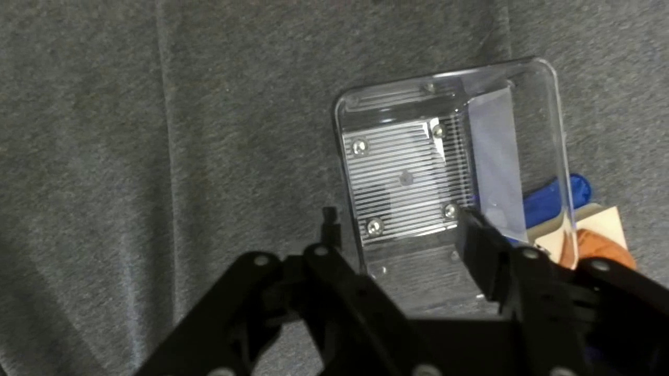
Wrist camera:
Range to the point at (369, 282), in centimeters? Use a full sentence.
In camera coordinates, the point at (369, 282) has a depth of 10.0 cm.
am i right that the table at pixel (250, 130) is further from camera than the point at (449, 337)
Yes.
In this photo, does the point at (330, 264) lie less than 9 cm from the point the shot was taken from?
No.
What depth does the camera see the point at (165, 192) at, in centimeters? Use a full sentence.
The point at (165, 192) has a depth from the camera of 22.9 cm.
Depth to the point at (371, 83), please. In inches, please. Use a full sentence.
The point at (371, 83) sits 9.5 in from the camera.
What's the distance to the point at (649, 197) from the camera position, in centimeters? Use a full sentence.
Measured from the camera, the point at (649, 197) is 26.8 cm away.
